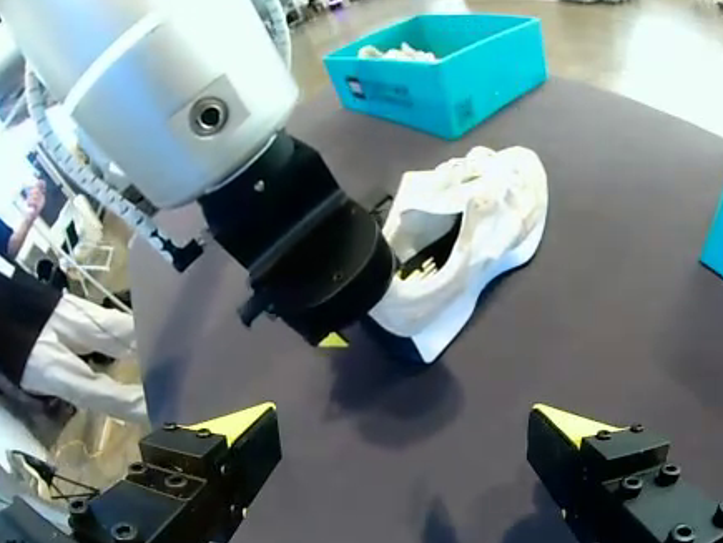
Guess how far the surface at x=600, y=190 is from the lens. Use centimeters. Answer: Depth: 36.3 cm.
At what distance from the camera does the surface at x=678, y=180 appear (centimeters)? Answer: Maybe 31.8 cm.
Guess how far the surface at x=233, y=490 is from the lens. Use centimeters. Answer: The camera is 7.3 cm from the surface at x=233, y=490.
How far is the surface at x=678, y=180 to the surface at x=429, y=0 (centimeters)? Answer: I'd say 623.2 cm.
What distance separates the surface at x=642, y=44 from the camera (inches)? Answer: The camera is 83.0 in from the surface at x=642, y=44.
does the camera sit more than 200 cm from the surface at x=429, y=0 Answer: yes
